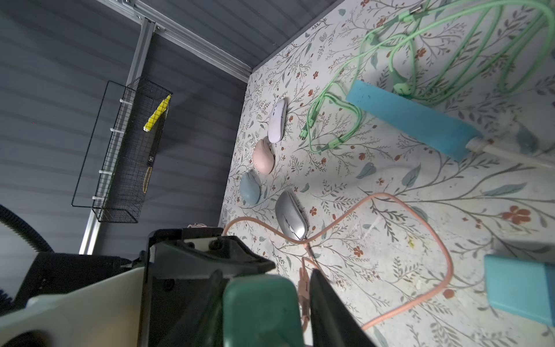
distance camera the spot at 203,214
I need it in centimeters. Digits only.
77.7
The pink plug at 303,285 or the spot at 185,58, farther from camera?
spot at 185,58
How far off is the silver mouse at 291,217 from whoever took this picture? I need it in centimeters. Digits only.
39.6
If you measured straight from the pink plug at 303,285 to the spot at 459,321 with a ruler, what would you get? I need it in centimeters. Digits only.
21.4
